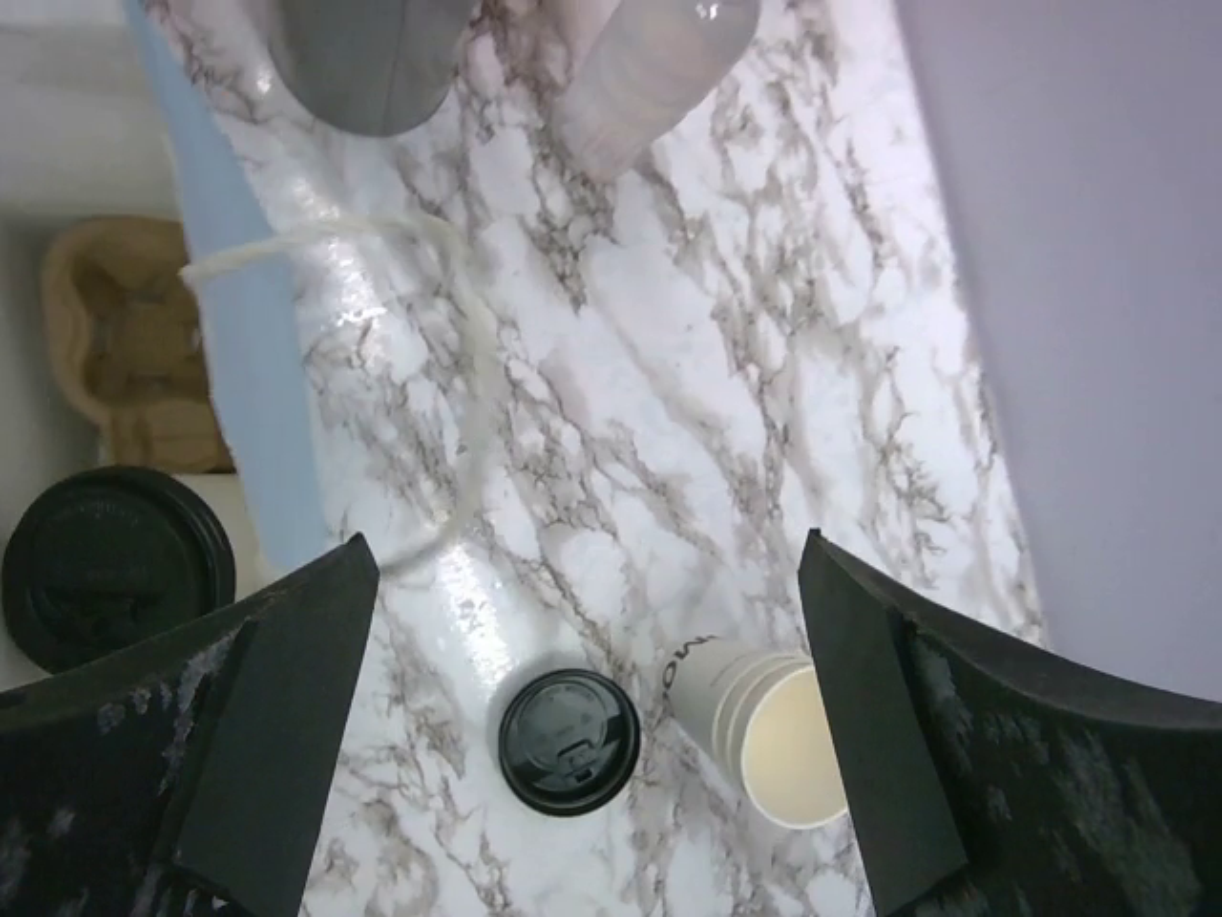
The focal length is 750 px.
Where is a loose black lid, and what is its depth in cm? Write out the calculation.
Position in the image: (568, 740)
Edges: (568, 669), (568, 816)
Apparent size = 816 − 669 = 147 px
Real size ≈ 9.2 cm
Distance = focal length × real size / apparent size = 750 × 9.2 / 147 = 46.9 cm
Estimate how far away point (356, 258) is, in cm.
45.1
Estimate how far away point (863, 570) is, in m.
0.126
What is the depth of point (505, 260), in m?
0.483
